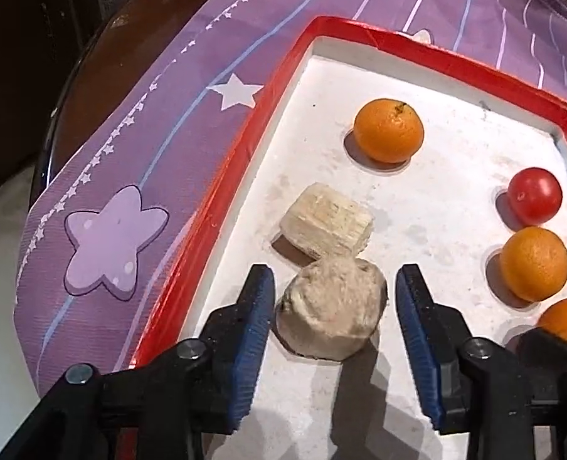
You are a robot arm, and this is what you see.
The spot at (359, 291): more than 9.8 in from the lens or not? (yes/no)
no
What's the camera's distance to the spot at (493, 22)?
It's 0.283 m away.
